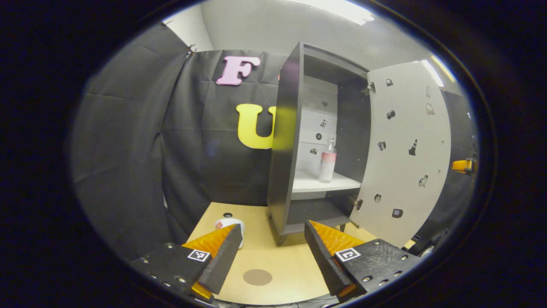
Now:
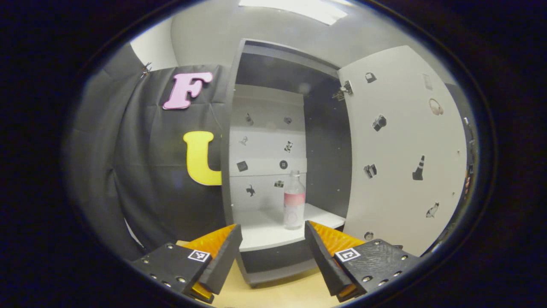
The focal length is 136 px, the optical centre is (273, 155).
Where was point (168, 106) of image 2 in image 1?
[221, 82]
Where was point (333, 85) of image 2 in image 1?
[362, 83]
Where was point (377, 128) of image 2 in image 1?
[388, 117]
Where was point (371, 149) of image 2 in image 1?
[384, 131]
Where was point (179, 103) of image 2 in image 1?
[232, 80]
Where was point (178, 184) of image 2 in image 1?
[228, 146]
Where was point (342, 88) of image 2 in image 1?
[368, 86]
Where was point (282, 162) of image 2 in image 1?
[317, 134]
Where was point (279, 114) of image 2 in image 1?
[318, 98]
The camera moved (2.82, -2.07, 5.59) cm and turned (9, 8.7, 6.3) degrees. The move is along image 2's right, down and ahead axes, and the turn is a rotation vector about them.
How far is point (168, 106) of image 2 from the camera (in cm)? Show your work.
Same point in image 1: (221, 82)
Lens distortion: too large to triangulate
Estimated depth ≈ 17.4 cm
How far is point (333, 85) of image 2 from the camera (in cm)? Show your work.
Same point in image 1: (362, 83)
Lens distortion: too large to triangulate
Estimated depth ≈ 13.6 cm
